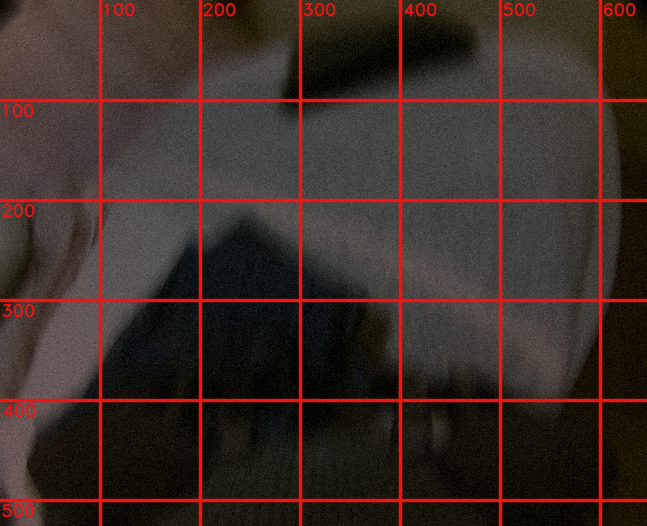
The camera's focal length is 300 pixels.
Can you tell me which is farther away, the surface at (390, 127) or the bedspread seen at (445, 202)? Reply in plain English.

The surface at (390, 127) is further.

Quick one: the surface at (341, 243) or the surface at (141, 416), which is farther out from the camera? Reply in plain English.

The surface at (341, 243) is the farther one.

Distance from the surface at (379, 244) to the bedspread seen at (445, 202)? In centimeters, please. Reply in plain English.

Roughly 6.1 cm in a straight line.

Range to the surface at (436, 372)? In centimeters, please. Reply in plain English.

Maybe 15.4 cm.

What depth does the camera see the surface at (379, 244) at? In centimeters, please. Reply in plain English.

21.5 cm, roughly.

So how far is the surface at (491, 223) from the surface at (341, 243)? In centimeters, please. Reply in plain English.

Close to 11.2 cm.

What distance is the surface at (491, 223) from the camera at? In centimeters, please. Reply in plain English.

Depth: 18.4 cm.

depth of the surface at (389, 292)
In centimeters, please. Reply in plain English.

Depth: 19.1 cm.

